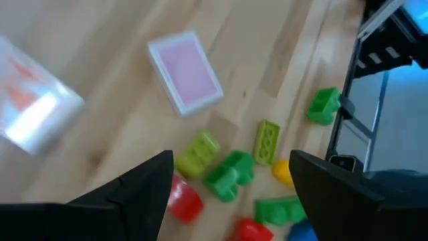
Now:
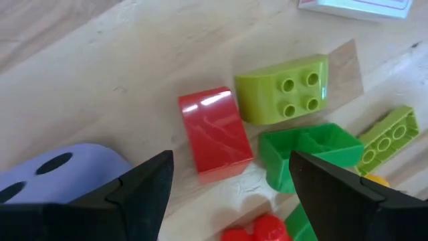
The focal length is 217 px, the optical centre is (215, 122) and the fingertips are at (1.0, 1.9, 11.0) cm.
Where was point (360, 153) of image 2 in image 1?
[252, 157]
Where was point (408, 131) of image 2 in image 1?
[275, 128]
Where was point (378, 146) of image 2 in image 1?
[265, 145]
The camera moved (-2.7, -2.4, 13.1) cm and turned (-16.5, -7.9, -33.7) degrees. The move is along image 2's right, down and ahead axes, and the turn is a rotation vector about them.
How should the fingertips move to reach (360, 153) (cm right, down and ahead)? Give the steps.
Match in image 1: (252, 157)
Lens distortion: small
Corrected for the turn = (252, 157) rotated by (16.5, 7.9, 33.7) degrees = (273, 121)
Disparity in x = 273 − 360 = -87 px
Pixels from centre = 273 − 215 = 58 px
Depth = (focal length × move right − pixels from centre × move ahead) / disparity = (217 × (-2.7) − 58 × 13.1) / (-87) = (-585.9 − 759.8) / (-87) = -1345.7 / (-87) = 15.5 cm
Right of the camera = (x − centre x) × depth / focal length = (360 − 215) × 15.5 / 217 = 10.4 cm
Down from the camera = (y − centre y) × depth / focal length = (153 − 122) × 15.5 / 217 = 2.2 cm
Offset = (right, down, depth) − fingertips = (10.4, 2.2, 15.5) − (1.0, 1.9, 11.0) = (9.4, 0.3, 4.5) cm
If I closed now, would that point be between the fingertips? no
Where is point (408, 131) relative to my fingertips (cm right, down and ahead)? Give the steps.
Match in image 1: (275, 128)
Lens distortion: small
Corrected for the turn = (275, 128) rotated by (16.5, 7.9, 33.7) degrees = (312, 111)
Disparity in x = 312 − 408 = -96 px
Pixels from centre = 312 − 215 = 97 px
Depth = (focal length × move right − pixels from centre × move ahead) / disparity = (217 × (-2.7) − 97 × 13.1) / (-96) = (-585.9 − 1270.7) / (-96) = -1856.6 / (-96) = 19.3 cm
Right of the camera ≈ 17.4 cm
Down from the camera ≈ 0.8 cm
Offset = (right, down, depth) − fingertips = (17.4, 0.8, 19.3) − (1.0, 1.9, 11.0) = (16.4, -1.1, 8.3) cm
If I closed now, would that point be between the fingertips? no
